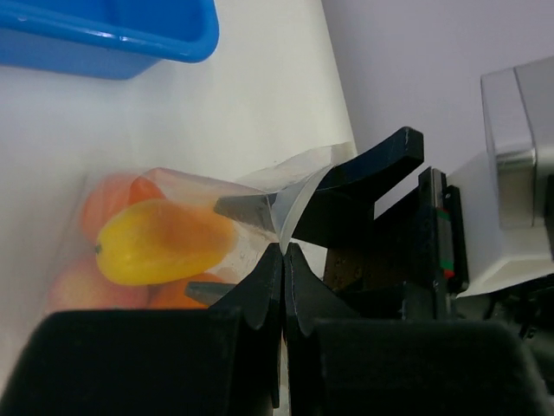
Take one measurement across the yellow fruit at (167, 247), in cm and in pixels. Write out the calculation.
Actual size ≈ 6.3 cm
Edges: (167, 200), (167, 282)
Apparent size = 282 − 200 = 82 px
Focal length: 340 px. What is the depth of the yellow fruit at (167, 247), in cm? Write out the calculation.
Distance = focal length × actual size ÷ apparent size = 340 × 6.3 ÷ 82 = 26.1 cm
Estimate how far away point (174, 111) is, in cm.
41.3
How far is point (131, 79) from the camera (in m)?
0.380
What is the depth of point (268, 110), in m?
0.529
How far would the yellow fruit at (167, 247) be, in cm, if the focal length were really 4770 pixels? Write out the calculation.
Distance = focal length × actual size ÷ apparent size = 4770 × 6.3 ÷ 82 = 366.5 cm
